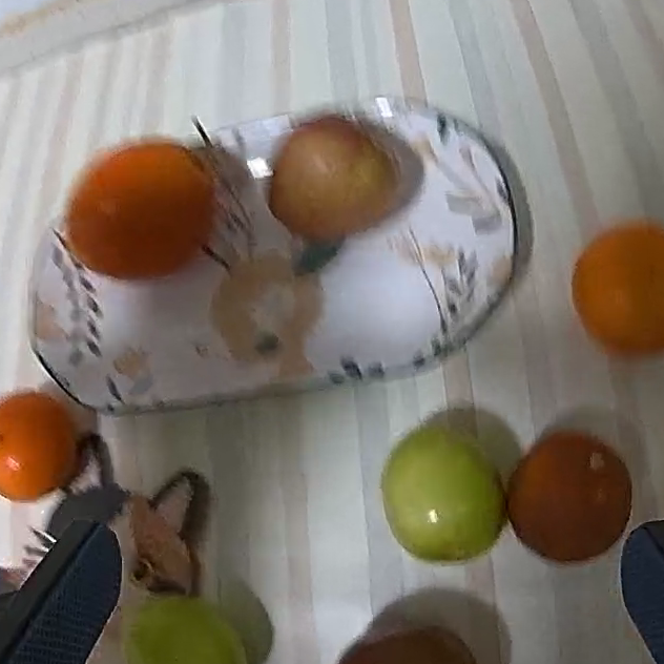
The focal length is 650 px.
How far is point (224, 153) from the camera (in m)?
0.364
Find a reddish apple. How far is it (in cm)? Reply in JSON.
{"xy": [333, 175], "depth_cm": 29.5}
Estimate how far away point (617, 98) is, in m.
0.354
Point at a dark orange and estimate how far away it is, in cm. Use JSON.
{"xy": [571, 496], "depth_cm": 24.4}
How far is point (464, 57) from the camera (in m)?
0.382
